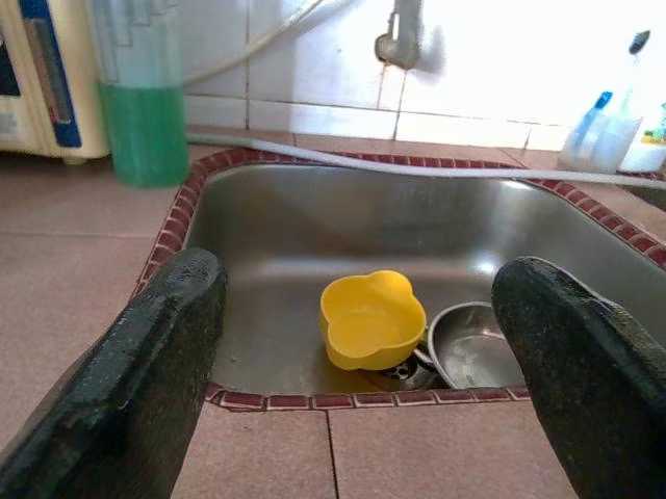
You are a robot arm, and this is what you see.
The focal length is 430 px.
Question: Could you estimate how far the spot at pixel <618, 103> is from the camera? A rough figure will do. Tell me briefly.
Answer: Depth: 46 centimeters.

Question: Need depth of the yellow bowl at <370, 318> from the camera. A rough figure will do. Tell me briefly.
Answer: 44 centimeters or so.

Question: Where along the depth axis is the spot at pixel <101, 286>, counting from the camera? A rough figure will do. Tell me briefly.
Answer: 23 centimeters, roughly.

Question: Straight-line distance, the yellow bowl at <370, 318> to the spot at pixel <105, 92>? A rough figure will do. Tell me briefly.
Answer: Roughly 31 centimeters in a straight line.

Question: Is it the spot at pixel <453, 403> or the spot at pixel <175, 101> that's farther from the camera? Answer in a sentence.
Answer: I'd go with the spot at pixel <175, 101>.

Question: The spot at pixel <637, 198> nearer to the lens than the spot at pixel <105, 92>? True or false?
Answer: false

